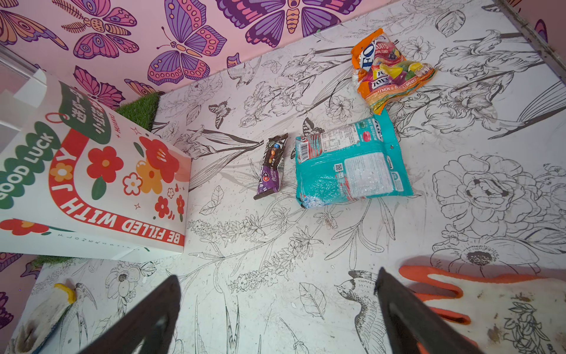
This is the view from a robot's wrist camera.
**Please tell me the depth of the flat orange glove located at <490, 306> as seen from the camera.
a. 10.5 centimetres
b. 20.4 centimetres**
b.

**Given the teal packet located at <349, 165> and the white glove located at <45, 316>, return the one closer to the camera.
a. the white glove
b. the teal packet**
b.

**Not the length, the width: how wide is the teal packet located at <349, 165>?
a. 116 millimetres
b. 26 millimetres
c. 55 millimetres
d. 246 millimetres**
a.

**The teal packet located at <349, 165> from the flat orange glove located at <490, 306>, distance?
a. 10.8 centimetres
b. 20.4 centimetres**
b.

